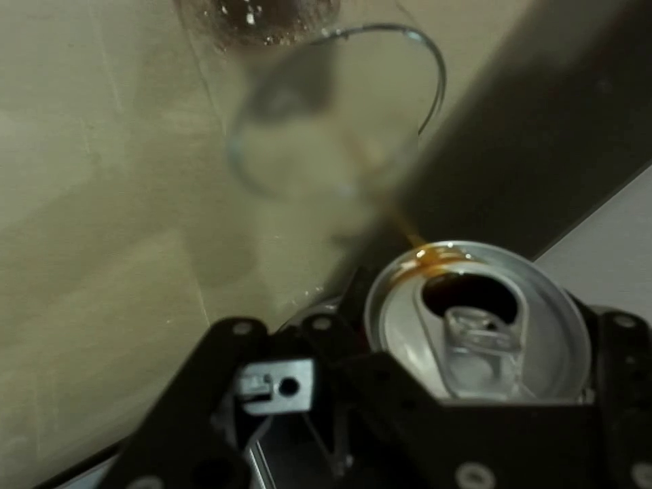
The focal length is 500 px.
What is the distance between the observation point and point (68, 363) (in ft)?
1.84

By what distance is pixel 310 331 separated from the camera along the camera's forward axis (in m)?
0.12

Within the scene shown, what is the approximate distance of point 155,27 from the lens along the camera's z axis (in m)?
0.28

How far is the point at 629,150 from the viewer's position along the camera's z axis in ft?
1.63

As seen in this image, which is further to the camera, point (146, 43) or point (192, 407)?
point (146, 43)

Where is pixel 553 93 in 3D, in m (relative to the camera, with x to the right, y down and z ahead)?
(0.230, -0.153, 0.493)

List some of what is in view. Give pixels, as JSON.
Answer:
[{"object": "glass cup", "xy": [265, 19]}]

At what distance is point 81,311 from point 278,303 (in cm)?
24.2

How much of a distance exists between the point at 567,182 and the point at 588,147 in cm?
4.5

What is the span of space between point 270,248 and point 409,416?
452 mm

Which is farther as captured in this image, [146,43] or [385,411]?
[146,43]

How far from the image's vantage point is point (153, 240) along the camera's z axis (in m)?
0.44

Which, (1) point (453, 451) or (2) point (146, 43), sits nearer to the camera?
(1) point (453, 451)

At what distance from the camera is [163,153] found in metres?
0.36

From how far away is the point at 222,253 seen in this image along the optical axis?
50.0 cm

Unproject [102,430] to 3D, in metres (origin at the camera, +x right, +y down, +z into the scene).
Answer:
(-0.342, 0.286, 0.787)

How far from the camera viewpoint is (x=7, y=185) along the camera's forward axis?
0.33m

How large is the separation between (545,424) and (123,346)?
0.57 metres
